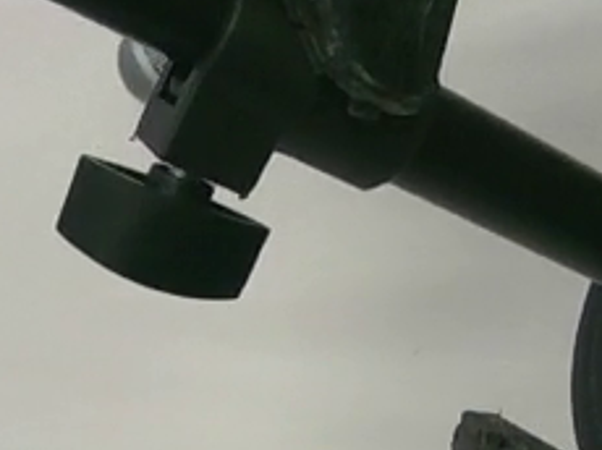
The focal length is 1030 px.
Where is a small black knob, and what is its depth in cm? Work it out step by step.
Pixel: (158, 231)
Opposite edges: (68, 188), (253, 268)
Size in pixels = sqrt((253 - 68)**2 + (268 - 188)**2) = 202 px
Actual size ~ 2.8 cm
Distance from the camera = focal length * actual size / size in pixels = 1030 * 2.8 / 202 = 14.3 cm
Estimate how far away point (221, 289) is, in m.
0.14
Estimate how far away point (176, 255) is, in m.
0.14
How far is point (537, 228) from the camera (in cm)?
15.9
